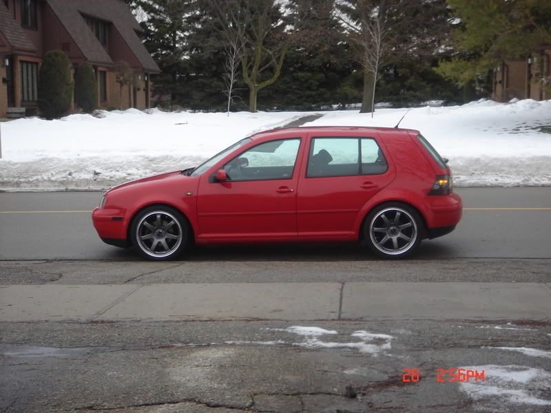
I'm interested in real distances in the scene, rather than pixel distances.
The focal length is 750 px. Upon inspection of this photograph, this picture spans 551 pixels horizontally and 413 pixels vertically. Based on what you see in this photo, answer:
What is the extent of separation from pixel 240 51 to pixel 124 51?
862 centimetres

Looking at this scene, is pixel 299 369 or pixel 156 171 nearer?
pixel 299 369

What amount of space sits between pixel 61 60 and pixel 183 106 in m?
25.0

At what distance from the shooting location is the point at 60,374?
4.93 m

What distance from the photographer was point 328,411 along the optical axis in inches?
166

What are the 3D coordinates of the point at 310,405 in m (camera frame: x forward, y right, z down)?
(4.31, 0.20, 1.14)

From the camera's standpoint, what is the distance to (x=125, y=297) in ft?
22.9

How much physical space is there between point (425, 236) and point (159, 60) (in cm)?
5246

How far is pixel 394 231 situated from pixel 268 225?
4.76ft

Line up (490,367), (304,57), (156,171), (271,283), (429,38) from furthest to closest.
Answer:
(304,57), (429,38), (156,171), (271,283), (490,367)

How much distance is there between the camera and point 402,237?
28.1 feet

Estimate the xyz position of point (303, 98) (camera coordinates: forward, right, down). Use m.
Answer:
(57.12, 2.13, -8.22)

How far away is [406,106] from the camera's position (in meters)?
55.3

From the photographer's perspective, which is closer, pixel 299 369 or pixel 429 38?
pixel 299 369

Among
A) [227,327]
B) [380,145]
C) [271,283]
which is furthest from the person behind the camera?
[380,145]

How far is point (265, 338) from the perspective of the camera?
5625 mm

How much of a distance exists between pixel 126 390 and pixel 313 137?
191 inches

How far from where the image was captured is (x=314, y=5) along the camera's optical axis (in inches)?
1854

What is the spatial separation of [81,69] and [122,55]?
8472 millimetres

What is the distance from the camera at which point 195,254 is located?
9.28 m

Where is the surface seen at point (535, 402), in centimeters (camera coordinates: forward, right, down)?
(427, 148, 112)

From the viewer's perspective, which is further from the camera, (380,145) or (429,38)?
(429,38)

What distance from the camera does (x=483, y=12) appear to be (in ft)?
77.0
